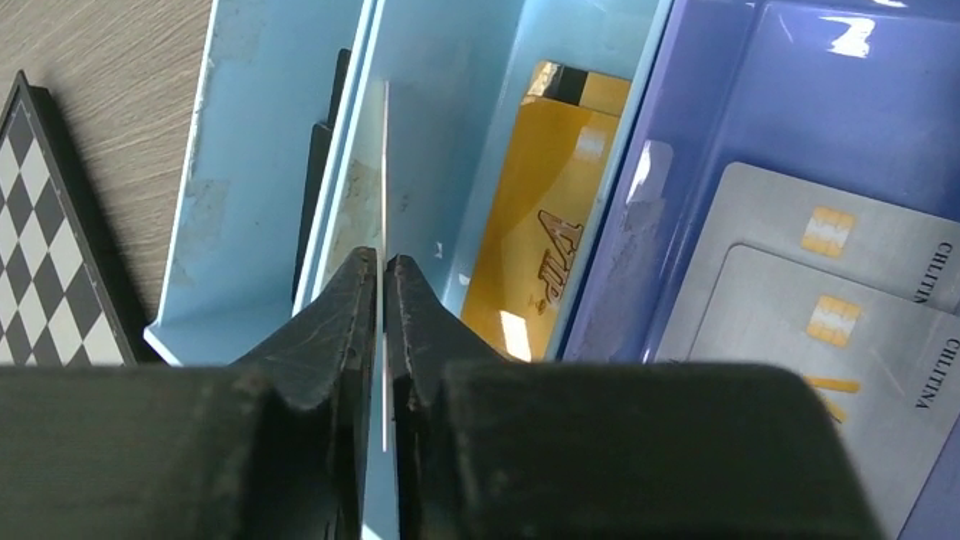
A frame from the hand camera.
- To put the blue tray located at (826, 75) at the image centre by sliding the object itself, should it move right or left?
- Left.
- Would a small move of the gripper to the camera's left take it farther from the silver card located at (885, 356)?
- Yes.
